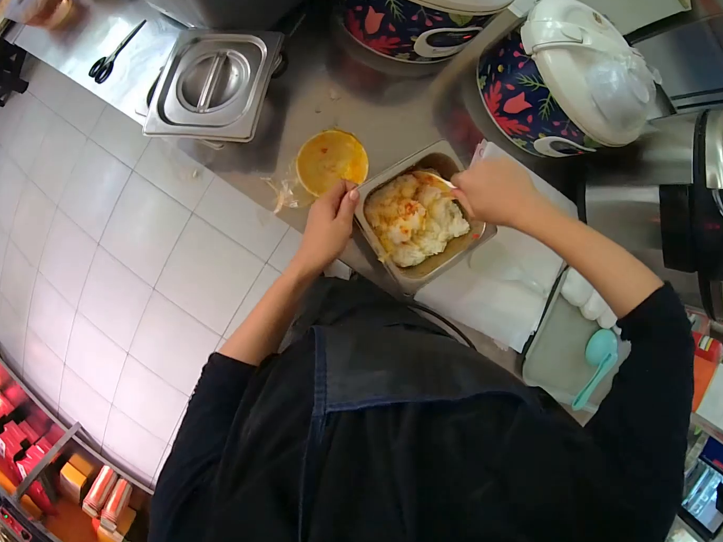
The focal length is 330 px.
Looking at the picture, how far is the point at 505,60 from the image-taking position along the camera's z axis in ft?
1.238

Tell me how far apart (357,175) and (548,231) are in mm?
279

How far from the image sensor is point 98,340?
128.0 cm

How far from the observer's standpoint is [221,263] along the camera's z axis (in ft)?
4.260

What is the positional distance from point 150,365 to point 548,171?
1750mm

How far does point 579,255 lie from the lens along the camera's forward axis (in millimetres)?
286

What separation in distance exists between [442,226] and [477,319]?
18.5 centimetres

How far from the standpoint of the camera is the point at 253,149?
52.7 cm

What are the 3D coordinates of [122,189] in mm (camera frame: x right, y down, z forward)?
(-1127, -404, 1194)

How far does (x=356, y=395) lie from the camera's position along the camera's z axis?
0.684ft

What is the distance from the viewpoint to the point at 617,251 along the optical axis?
26.2 centimetres

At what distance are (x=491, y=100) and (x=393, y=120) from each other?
0.250 metres

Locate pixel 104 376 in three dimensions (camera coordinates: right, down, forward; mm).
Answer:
(-1431, 558, 1304)

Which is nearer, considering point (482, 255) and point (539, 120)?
point (539, 120)

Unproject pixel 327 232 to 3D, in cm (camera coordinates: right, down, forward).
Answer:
(-3.9, -4.5, 37.5)

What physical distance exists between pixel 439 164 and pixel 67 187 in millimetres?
2257

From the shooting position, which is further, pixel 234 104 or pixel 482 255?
pixel 482 255

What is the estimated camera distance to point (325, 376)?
0.228 metres

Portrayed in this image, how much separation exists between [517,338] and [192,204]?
4.305 ft

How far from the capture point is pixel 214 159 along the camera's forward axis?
0.456m
